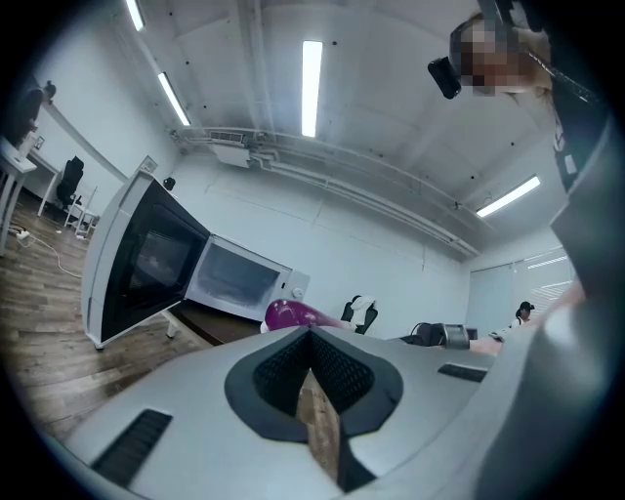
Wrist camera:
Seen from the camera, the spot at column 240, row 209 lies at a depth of 2.7 m.
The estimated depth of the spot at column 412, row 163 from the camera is 2.3 m.
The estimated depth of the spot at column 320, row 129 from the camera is 2.3 m.
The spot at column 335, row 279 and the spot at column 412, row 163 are 2.7 m apart.
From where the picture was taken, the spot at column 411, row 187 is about 2.5 m away.
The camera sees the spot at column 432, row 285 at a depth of 2.6 m.
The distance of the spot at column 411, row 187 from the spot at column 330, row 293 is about 2.6 m.
